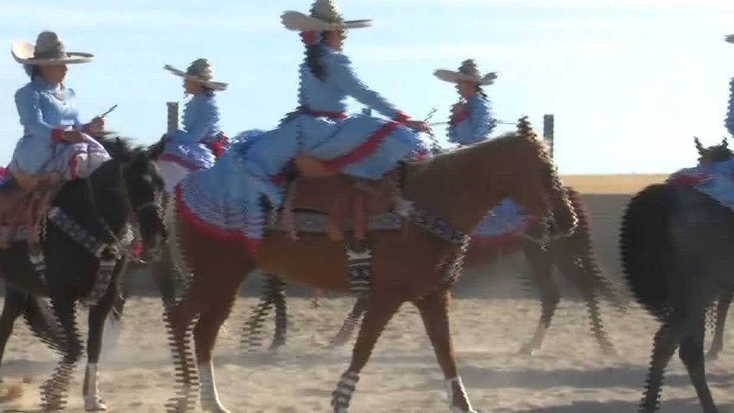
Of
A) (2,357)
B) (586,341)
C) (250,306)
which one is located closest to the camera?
(2,357)

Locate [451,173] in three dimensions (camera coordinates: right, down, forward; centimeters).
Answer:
(47, -19, 880)

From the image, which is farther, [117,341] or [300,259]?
[117,341]

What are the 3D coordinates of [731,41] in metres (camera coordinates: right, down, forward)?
(2.09, -0.95, 9.04)

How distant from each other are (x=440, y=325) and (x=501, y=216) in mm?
3135

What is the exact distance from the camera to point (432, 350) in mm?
13228

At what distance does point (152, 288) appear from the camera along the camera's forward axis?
1827 centimetres

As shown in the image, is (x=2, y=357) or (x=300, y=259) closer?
(x=300, y=259)

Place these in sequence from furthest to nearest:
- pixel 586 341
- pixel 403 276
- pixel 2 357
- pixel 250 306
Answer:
pixel 250 306 → pixel 586 341 → pixel 2 357 → pixel 403 276

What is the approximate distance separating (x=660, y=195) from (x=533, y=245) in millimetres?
4336

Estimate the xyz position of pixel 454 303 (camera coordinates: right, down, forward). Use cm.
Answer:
(93, 104, 1684)

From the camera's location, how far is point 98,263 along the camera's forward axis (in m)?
9.51

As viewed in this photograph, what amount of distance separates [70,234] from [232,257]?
1.01m

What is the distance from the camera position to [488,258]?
12.0 meters

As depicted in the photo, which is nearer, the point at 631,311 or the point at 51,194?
the point at 51,194

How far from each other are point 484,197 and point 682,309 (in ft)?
4.07

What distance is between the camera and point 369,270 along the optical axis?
888cm

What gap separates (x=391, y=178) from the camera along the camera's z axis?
352 inches

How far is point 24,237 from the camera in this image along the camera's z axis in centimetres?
972

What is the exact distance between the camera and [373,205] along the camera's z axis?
8.86 meters

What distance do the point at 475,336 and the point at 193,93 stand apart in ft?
11.1

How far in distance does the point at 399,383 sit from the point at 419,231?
2.61 metres

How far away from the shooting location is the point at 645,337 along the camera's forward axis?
14046 mm
